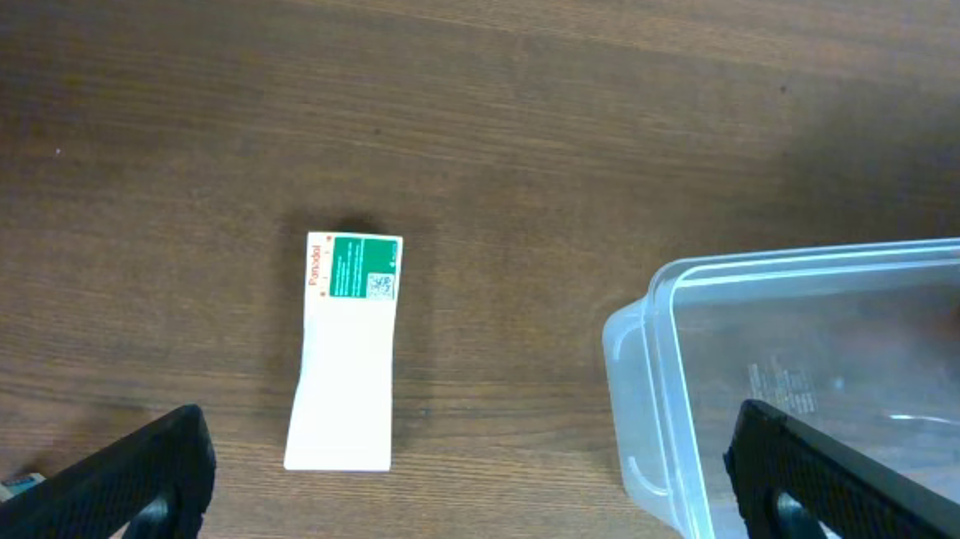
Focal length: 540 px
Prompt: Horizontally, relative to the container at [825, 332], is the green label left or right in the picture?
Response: left

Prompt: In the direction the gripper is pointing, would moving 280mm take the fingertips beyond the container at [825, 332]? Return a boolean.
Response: true

